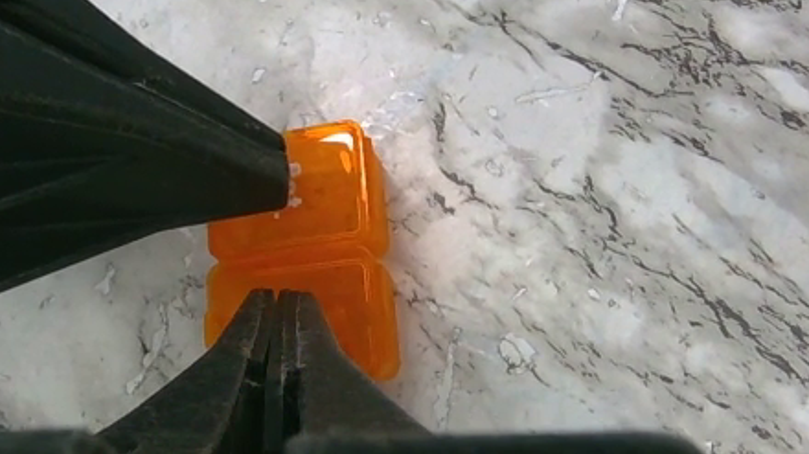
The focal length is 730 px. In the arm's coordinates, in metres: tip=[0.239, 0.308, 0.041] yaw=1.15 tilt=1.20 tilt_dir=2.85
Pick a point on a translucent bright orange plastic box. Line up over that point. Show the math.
Translucent bright orange plastic box: at (319, 247)
Going straight down, the gripper lands at: (319, 323)
Offset right in the picture ≈ 0.007 m
Offset up in the picture ≈ 0.013 m
Picture right, in the arm's axes = (cos(yaw), sin(yaw)) = (cos(1.15), sin(1.15)) = (0.408, 0.913)
Picture up, in the arm's axes = (-sin(yaw), cos(yaw)) = (-0.913, 0.408)
Move = offset right · picture right + offset up · picture up = 0.007 · (0.408, 0.913) + 0.013 · (-0.913, 0.408) = (-0.009, 0.012) m
Goal = tip + move = (0.239, 0.308) + (-0.009, 0.012) = (0.230, 0.320) m
Length of the move = √((-0.009)² + 0.012²) = 0.015 m
Lined up to begin with (within 0.02 m)? 0.015 < 0.02, so yes
